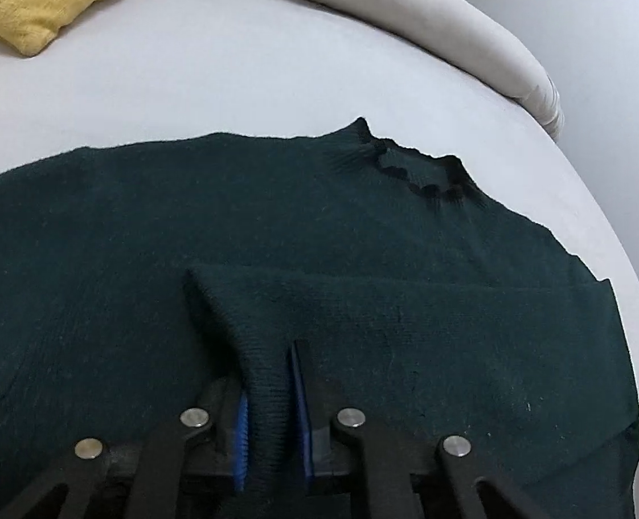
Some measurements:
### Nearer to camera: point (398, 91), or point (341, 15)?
Should be point (398, 91).

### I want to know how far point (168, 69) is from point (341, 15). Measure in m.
The distance is about 0.379 m.

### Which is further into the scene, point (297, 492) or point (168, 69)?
It's point (168, 69).

